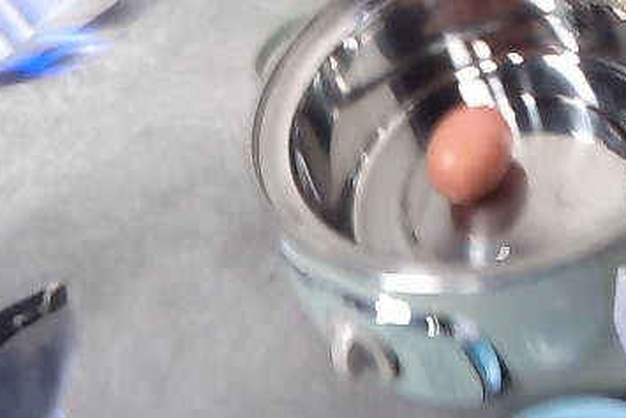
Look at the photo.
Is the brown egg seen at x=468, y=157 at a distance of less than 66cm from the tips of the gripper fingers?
Yes.
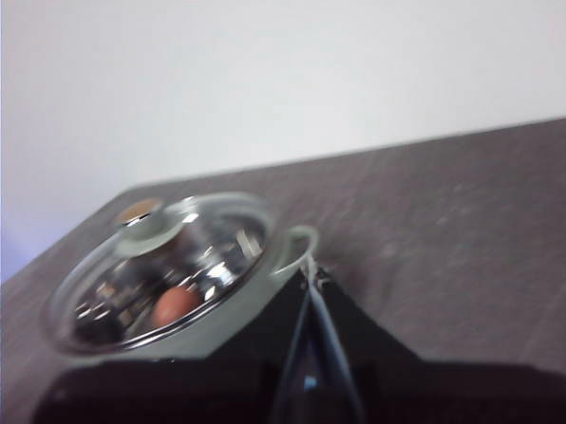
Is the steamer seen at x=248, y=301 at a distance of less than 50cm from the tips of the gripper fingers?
Yes.
